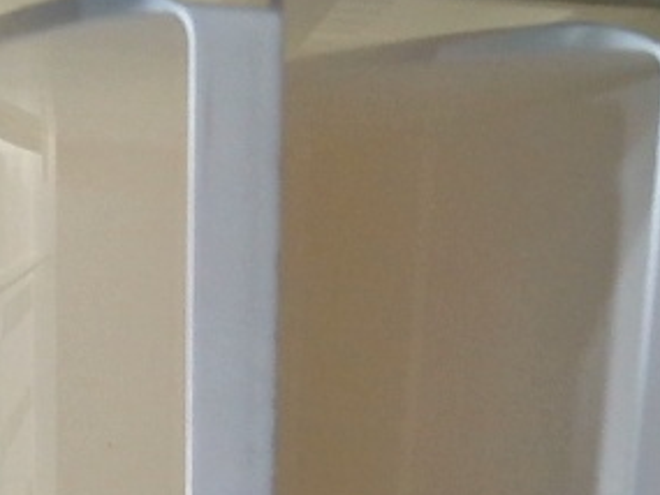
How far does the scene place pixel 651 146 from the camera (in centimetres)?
13.7

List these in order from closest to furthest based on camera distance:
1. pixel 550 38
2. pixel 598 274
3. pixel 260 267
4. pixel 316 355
pixel 260 267, pixel 550 38, pixel 598 274, pixel 316 355

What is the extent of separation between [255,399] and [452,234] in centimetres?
11.5

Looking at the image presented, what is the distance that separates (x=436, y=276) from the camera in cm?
22.8

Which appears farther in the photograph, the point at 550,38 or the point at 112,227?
the point at 112,227

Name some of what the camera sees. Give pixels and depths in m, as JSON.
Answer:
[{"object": "drawer", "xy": [235, 479], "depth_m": 0.114}]

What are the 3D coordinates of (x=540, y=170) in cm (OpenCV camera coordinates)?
(4.2, -1.5, 18.4)

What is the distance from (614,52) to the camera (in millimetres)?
135

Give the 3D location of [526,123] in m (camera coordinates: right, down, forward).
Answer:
(0.040, -0.025, 0.190)

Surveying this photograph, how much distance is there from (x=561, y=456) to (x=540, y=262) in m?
0.039

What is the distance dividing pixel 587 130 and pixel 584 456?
0.058 meters

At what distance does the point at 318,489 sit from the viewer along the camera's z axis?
0.897 ft

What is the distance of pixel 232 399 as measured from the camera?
114mm

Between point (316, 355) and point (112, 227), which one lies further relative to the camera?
point (112, 227)

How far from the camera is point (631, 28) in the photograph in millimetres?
134

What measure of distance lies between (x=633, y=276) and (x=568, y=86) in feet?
0.128

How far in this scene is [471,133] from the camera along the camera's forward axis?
0.213 m

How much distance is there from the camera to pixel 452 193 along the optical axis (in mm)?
223
